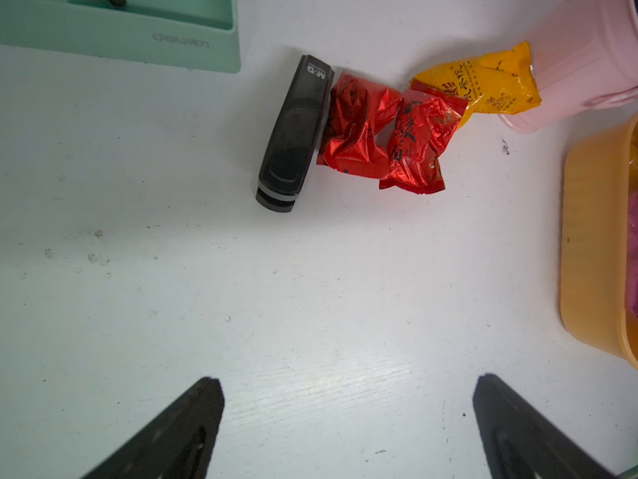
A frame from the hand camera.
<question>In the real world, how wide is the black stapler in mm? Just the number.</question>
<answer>29</answer>
